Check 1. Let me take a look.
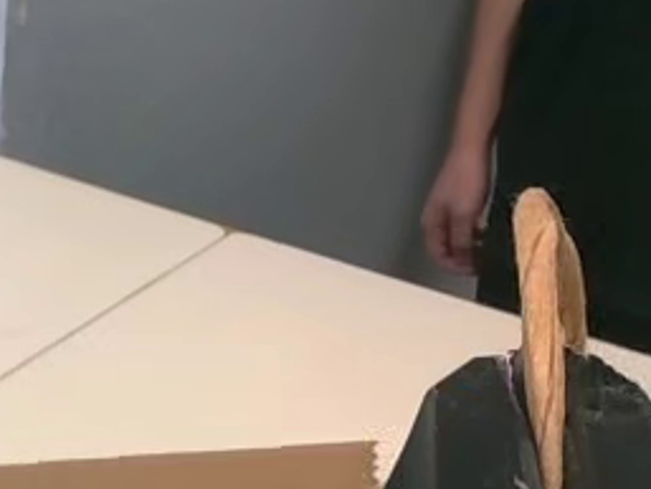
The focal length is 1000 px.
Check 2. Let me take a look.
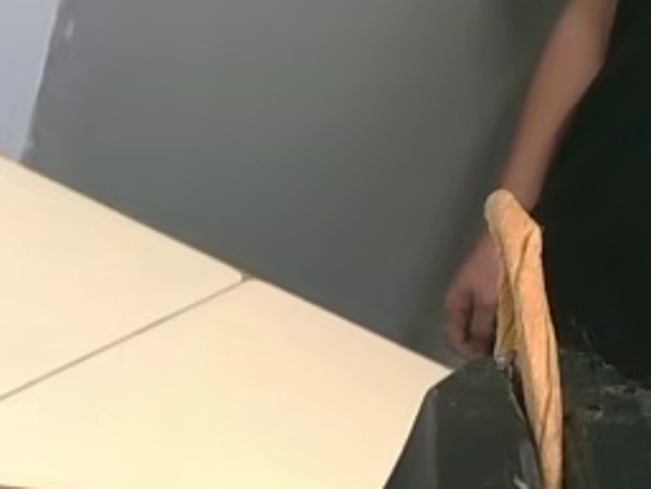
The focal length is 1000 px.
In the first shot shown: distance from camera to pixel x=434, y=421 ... 0.075 m
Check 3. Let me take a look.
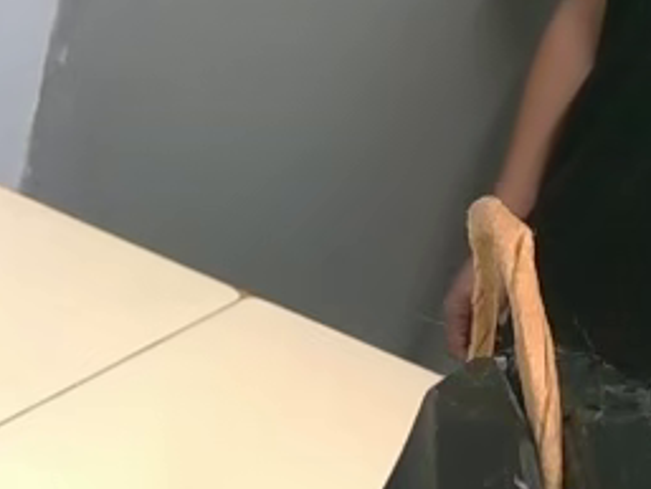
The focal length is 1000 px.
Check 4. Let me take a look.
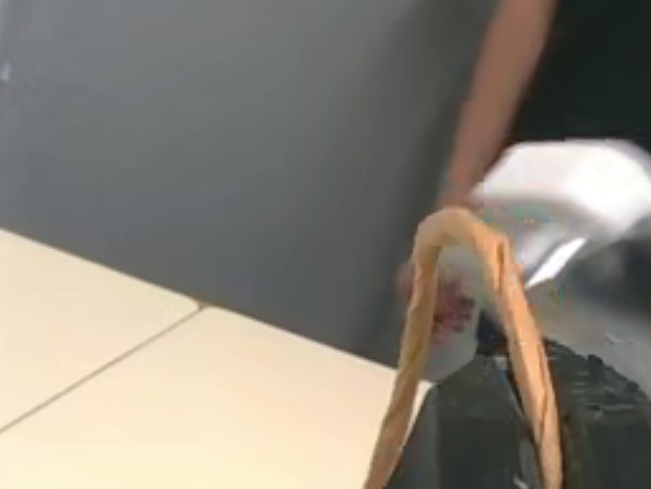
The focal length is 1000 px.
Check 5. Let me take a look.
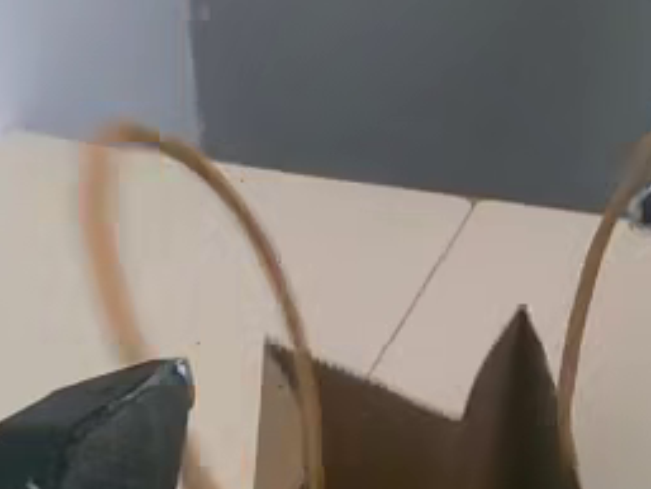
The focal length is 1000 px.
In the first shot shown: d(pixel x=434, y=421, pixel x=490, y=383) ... 0.007 m
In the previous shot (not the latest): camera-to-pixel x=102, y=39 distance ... 0.970 m
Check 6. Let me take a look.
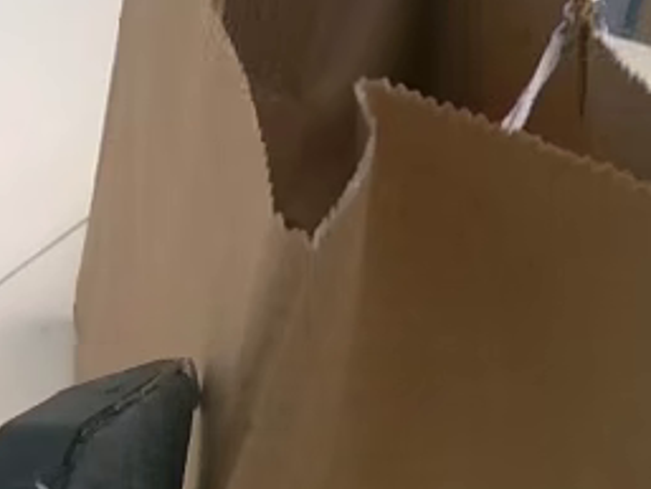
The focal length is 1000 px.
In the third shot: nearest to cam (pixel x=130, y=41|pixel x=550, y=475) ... pixel x=550, y=475
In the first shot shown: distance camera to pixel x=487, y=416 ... 0.075 m
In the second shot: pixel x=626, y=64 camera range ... 0.840 m
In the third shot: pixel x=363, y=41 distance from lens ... 0.929 m
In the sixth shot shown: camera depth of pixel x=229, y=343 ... 0.101 m
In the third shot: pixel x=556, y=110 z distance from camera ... 0.885 m
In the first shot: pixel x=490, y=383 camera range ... 0.080 m
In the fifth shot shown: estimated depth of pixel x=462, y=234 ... 0.666 m
